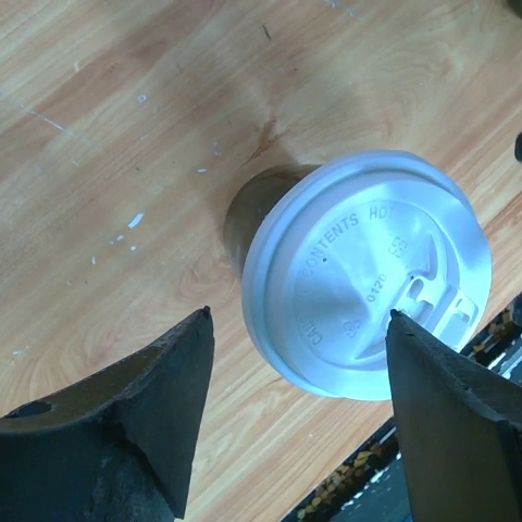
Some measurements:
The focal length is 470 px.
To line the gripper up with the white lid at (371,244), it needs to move one inch right.
